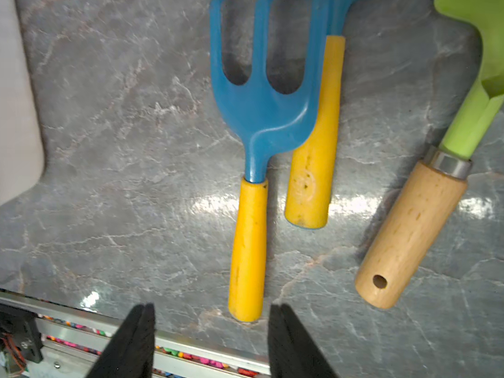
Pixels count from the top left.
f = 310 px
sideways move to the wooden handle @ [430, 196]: 109 mm right.
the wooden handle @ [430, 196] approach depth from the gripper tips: 65 mm.
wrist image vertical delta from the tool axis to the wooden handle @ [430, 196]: 1 mm up.
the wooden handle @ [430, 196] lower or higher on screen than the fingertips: Higher.
